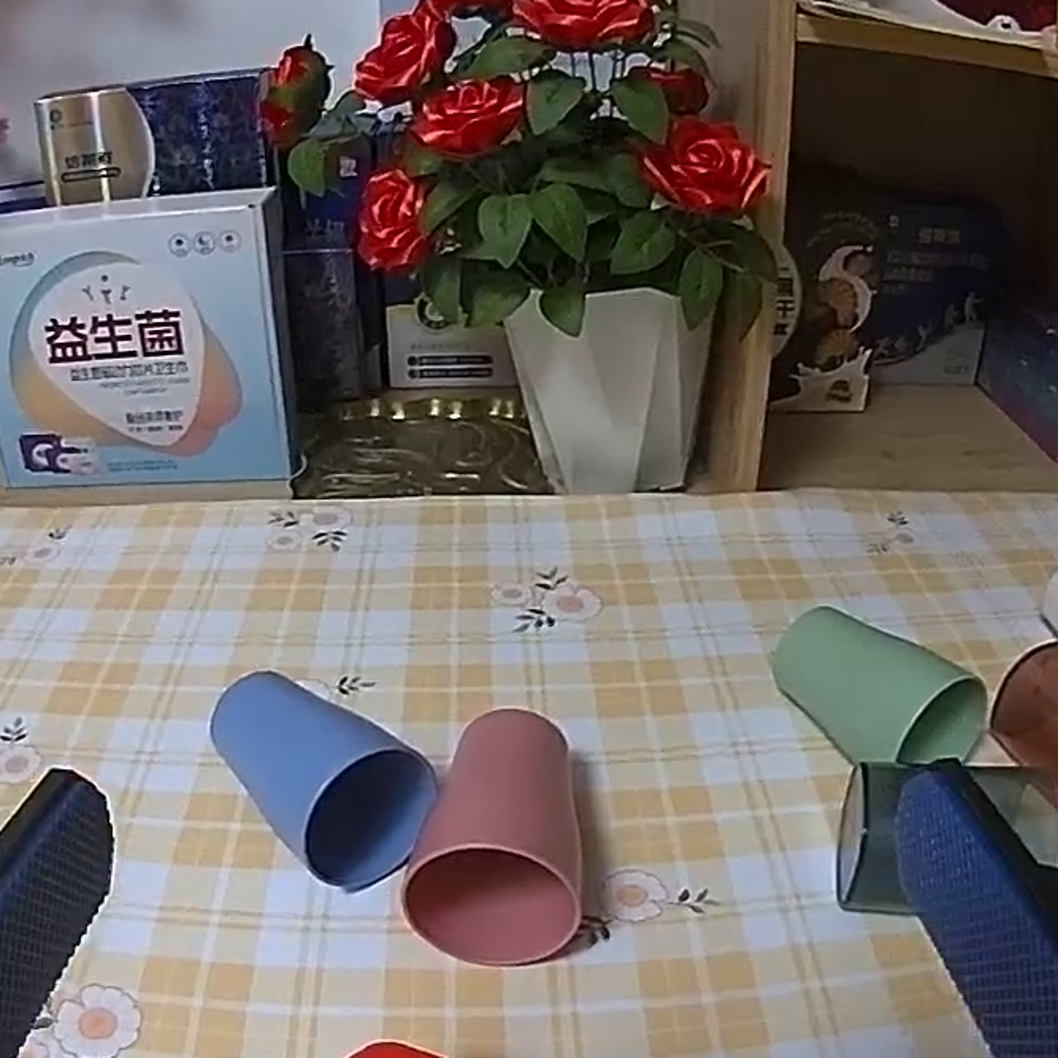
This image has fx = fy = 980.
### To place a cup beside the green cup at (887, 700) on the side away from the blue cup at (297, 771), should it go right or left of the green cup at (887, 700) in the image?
right

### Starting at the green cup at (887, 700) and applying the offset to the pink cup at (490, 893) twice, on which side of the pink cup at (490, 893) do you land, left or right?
left

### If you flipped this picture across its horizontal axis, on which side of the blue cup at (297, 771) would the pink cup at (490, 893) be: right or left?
right

